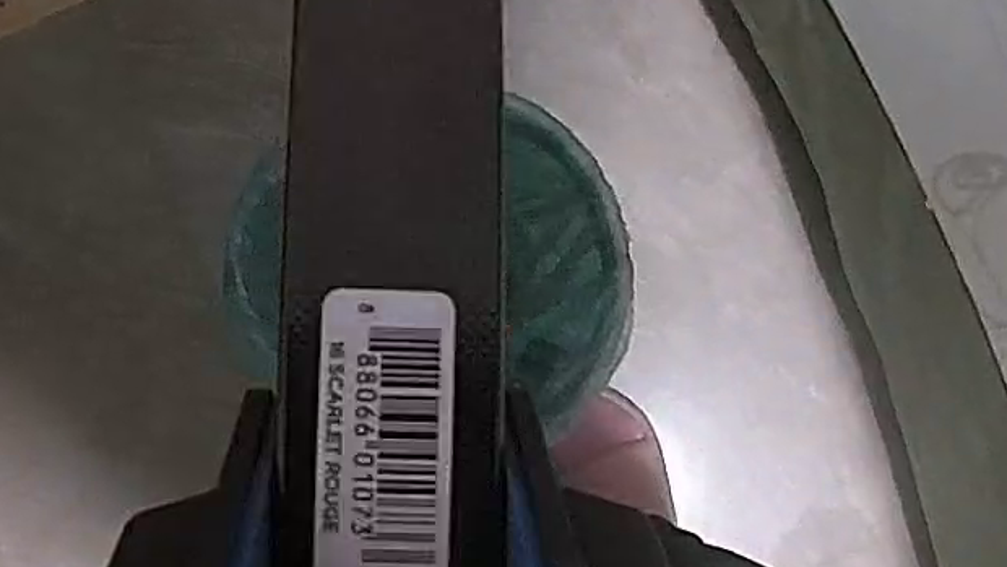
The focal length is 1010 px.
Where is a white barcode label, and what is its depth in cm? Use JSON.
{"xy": [387, 343], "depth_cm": 10.1}
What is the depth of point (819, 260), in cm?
85.2
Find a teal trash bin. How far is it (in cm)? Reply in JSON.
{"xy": [567, 233], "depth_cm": 64.8}
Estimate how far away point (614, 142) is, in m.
0.860
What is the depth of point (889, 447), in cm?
83.9
